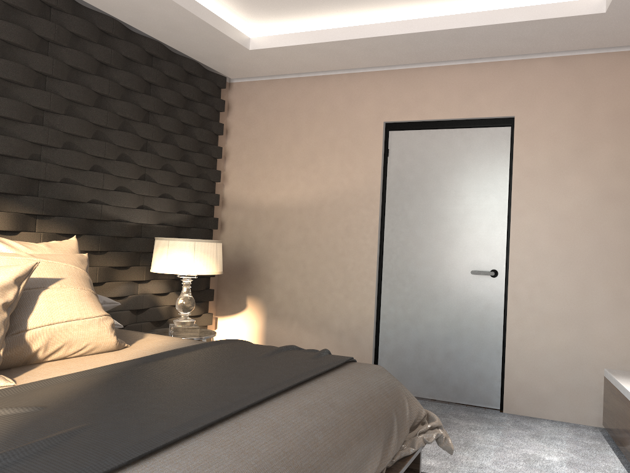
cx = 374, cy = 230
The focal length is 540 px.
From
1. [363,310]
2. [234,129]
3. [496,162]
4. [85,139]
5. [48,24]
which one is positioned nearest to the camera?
[48,24]

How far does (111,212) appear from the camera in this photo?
3.52 meters

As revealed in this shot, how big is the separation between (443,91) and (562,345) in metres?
2.01

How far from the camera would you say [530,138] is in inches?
150

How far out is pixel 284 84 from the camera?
180 inches

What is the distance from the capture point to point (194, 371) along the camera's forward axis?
1.91 metres

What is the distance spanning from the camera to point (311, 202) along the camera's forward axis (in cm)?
442

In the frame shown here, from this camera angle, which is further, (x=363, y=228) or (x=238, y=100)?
(x=238, y=100)

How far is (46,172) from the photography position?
307 centimetres

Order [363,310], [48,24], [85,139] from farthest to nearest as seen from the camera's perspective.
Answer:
[363,310] > [85,139] > [48,24]

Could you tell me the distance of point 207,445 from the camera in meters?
1.36

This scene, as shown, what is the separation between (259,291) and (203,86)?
1723 millimetres

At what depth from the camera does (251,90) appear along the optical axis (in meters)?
4.69

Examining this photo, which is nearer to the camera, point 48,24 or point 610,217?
point 48,24

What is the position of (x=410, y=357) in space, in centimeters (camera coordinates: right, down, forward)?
(27, 96, 411)

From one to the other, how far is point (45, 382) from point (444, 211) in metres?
2.93

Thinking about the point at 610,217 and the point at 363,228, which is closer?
the point at 610,217

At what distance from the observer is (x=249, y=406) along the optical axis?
1622 millimetres

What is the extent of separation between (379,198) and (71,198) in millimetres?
2090

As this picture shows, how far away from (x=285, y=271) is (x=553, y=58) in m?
2.61

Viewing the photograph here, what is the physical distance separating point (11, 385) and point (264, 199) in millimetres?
3009

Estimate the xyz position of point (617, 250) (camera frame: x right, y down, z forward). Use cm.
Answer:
(160, 13, 357)

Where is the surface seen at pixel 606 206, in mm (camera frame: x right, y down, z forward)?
(1547, -167, 3611)
